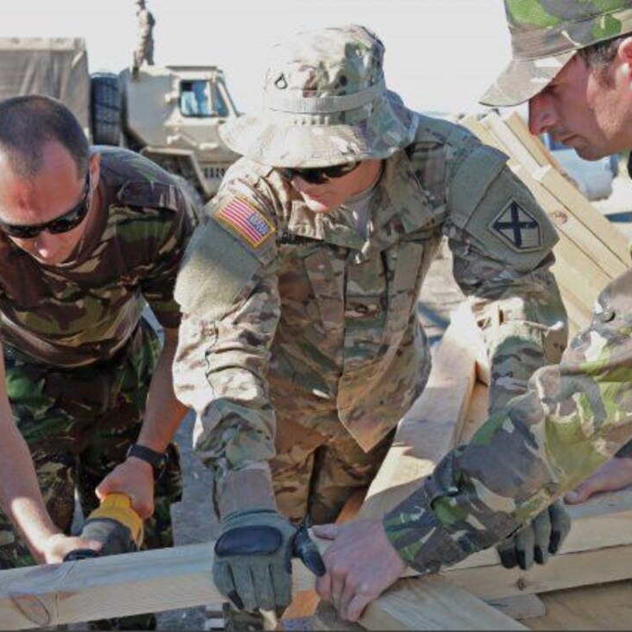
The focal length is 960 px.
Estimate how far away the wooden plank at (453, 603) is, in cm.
190.8
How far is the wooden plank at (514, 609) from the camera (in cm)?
207.8
